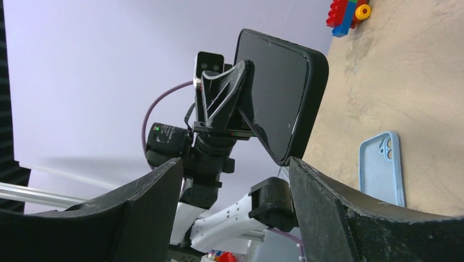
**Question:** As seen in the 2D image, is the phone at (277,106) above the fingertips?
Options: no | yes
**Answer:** yes

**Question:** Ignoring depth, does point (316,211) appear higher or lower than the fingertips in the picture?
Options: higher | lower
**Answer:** lower

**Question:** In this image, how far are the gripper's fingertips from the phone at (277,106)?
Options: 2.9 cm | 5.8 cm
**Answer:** 5.8 cm

